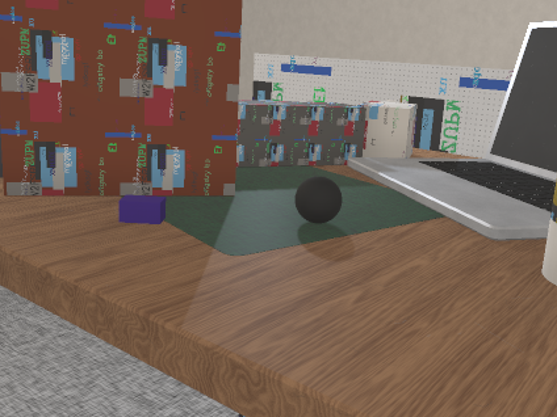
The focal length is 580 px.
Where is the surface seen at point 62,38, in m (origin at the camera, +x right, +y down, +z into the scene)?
(-0.183, -0.145, 0.504)

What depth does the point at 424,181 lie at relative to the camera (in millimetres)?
635

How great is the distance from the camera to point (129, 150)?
54.0 cm

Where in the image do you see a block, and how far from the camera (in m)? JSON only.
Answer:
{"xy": [142, 209], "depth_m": 0.465}

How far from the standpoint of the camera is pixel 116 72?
1.706 ft

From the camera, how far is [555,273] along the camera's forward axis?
38.0cm

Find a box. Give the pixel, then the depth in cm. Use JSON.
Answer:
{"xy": [298, 133], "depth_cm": 73.6}

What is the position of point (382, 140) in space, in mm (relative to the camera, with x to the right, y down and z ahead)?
(144, -93, 796)

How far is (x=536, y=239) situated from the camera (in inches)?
18.96

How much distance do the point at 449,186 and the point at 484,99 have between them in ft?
1.231

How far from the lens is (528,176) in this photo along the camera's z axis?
0.698 m

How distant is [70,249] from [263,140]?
359 mm

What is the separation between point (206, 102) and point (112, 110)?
3.30 inches

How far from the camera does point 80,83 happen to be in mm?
516

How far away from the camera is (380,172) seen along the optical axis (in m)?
0.674

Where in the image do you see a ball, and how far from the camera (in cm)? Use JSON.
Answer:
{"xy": [318, 199], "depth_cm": 47.1}
